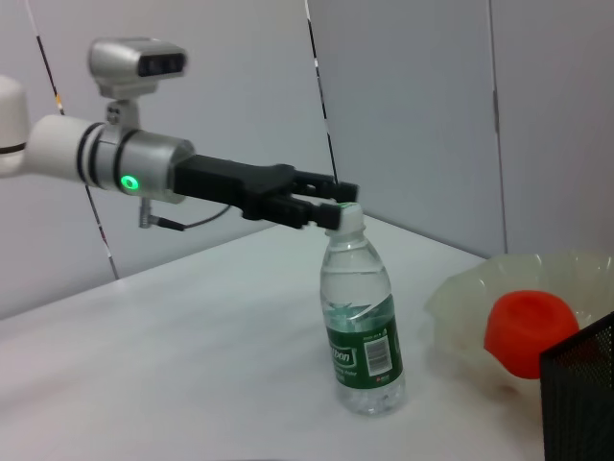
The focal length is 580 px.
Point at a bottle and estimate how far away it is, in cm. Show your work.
Position in the image: (355, 282)
Opposite edges: (341, 205), (375, 414)
Size in pixels = √((375 − 341)² + (414 − 205)²) = 212 px
True size ≈ 18.2 cm
Depth = focal length × true size / size in pixels = 580 × 18.2 / 212 = 49.8 cm
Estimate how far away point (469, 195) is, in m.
0.74
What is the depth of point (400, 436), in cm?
46.8
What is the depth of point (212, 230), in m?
0.97
